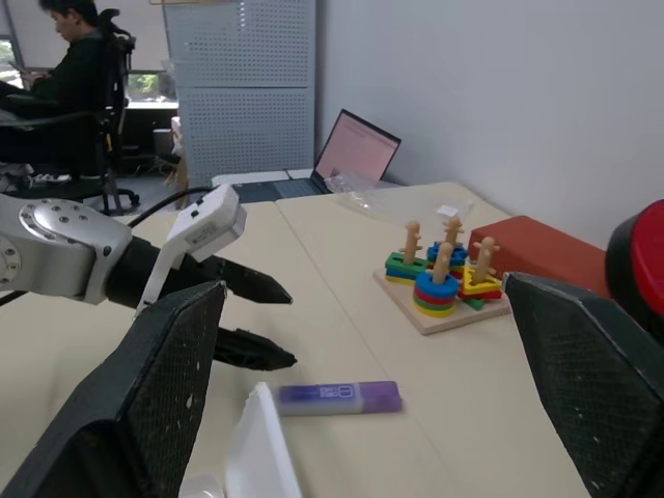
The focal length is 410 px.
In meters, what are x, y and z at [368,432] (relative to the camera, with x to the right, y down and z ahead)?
(0.035, 0.154, 0.342)

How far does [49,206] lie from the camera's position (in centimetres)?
26.8

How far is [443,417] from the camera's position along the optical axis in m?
0.362

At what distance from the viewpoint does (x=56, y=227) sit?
259mm

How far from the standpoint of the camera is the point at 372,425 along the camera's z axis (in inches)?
13.74

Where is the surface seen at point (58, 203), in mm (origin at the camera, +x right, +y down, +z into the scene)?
(-181, -31, 274)

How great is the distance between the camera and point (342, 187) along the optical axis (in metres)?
0.788

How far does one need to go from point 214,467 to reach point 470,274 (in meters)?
0.358

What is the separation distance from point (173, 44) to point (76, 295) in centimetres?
124.2

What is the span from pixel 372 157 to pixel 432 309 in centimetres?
64.3

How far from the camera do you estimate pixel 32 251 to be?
24.9 cm

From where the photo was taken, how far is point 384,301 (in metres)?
0.506

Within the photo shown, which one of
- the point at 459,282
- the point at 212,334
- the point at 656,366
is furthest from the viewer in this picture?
the point at 459,282

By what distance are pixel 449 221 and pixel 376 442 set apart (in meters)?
0.275

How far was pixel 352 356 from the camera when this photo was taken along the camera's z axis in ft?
1.375

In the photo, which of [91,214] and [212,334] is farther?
[91,214]

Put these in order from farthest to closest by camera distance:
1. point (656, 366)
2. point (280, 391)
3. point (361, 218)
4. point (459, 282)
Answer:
point (361, 218), point (459, 282), point (280, 391), point (656, 366)

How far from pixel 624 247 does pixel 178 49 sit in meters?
1.327

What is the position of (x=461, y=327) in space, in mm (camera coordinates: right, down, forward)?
(155, 91, 472)

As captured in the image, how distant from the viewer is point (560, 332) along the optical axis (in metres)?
0.078

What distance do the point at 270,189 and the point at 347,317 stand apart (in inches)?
31.23

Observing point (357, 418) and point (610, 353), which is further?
point (357, 418)

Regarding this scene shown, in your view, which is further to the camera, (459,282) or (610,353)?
(459,282)
